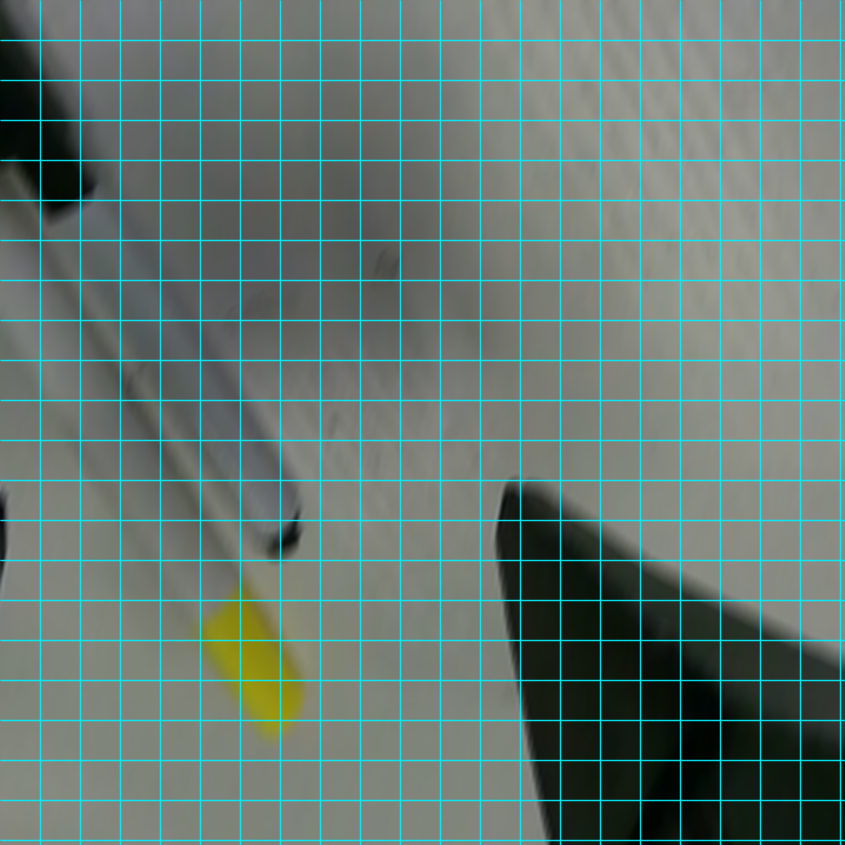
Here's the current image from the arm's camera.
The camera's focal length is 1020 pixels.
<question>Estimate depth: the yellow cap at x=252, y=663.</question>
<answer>19.1 cm</answer>
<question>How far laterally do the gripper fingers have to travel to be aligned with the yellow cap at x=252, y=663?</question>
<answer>left by 0.4 cm</answer>
